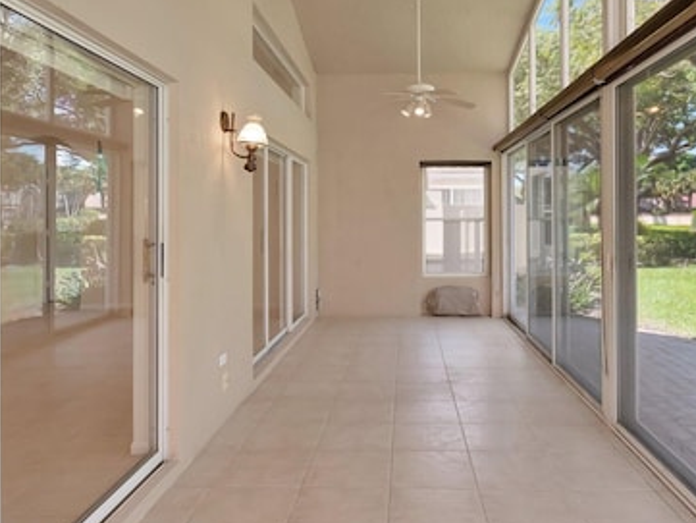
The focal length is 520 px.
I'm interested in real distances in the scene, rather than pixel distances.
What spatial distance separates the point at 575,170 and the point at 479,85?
135 inches

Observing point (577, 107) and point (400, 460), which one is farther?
point (577, 107)

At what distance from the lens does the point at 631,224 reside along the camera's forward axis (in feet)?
9.86

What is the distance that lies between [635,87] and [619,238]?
0.93 metres

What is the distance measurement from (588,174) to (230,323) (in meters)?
2.82

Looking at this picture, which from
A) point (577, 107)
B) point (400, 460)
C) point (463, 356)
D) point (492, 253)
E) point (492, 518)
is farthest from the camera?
point (492, 253)

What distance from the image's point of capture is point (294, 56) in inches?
226

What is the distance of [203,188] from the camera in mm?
3271

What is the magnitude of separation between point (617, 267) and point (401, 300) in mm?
4371

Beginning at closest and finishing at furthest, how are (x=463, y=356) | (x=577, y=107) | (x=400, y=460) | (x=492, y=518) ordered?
(x=492, y=518), (x=400, y=460), (x=577, y=107), (x=463, y=356)

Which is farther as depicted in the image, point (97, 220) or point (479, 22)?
point (479, 22)

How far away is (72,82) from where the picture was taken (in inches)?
88.9

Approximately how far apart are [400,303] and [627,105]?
4741mm

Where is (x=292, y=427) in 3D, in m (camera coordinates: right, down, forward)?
(-0.33, 1.06, 3.53)

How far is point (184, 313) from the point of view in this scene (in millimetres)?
3030

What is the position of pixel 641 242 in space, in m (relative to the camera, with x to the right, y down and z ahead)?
(1.75, -0.11, 2.90)

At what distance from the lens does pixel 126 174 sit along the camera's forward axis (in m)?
2.68

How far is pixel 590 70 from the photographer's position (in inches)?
123

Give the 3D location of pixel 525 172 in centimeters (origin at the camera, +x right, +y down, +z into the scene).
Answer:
(213, -106, 591)

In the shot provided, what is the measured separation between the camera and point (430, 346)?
558 centimetres

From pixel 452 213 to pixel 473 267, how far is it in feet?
2.73

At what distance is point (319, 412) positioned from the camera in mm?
3785

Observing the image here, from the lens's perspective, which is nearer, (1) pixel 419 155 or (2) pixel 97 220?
(2) pixel 97 220
